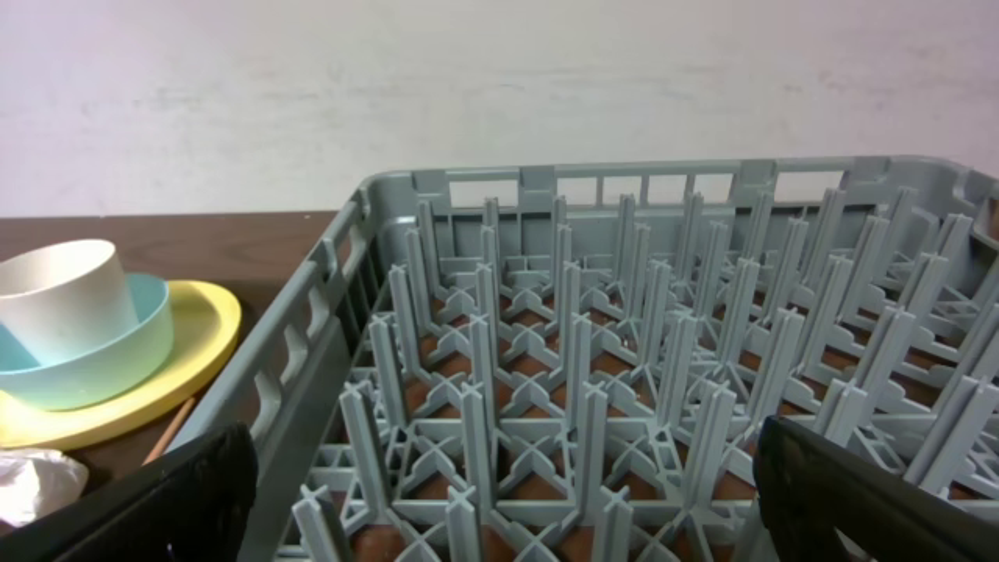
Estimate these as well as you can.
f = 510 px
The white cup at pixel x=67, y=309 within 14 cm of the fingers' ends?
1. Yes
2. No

2. No

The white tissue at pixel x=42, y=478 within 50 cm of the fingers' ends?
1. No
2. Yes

2. Yes

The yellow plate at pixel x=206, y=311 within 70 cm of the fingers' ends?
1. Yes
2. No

1. Yes

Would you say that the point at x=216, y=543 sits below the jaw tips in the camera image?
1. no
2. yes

2. yes

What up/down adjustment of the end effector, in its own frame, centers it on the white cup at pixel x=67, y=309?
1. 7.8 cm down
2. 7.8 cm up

1. 7.8 cm down

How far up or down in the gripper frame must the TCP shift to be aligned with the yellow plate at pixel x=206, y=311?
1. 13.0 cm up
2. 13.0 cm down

2. 13.0 cm down

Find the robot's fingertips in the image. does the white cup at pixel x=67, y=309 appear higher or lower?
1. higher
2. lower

1. higher

